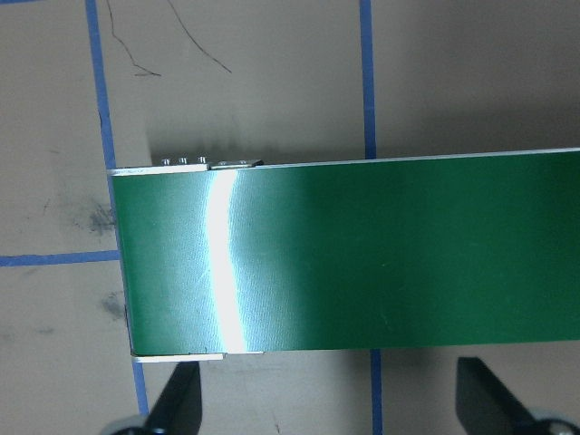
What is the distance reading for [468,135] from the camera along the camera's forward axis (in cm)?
38.0

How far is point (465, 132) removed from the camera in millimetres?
379

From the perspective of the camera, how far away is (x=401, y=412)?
0.43m

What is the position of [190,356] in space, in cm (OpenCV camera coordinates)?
(-8.5, 11.6, 34.6)

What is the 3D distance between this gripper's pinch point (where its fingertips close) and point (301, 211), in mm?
179

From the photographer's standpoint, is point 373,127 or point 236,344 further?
point 373,127

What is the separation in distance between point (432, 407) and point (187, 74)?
1.323 feet

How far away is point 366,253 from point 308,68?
0.570 feet

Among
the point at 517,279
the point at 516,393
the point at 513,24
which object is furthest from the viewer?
the point at 516,393

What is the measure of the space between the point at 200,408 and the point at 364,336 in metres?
0.21

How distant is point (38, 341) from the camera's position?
43.0 centimetres

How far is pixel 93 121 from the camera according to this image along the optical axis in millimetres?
391

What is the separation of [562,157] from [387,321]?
0.18 meters

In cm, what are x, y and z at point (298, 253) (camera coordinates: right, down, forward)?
(0.4, 2.9, 33.3)

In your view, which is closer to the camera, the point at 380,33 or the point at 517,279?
the point at 517,279

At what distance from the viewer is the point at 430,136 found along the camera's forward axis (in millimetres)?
381

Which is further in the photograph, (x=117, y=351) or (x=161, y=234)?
(x=117, y=351)

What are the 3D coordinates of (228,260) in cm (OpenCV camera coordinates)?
(-5.2, 3.5, 33.6)

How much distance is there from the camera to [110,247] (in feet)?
1.35

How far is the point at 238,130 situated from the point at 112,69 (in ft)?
0.42

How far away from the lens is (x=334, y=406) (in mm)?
429

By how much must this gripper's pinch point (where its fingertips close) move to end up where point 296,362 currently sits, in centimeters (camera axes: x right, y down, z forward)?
(-0.9, 8.8, 26.2)

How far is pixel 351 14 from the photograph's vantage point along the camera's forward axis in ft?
1.20

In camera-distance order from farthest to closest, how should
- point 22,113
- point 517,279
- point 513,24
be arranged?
point 22,113 > point 513,24 > point 517,279

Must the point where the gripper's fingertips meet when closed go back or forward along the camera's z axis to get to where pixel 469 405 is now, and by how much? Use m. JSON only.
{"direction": "back", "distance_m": 0.026}

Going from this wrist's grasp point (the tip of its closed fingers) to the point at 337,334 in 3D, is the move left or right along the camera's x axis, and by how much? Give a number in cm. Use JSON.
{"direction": "right", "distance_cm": 2.3}

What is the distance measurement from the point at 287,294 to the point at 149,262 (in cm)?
11.5
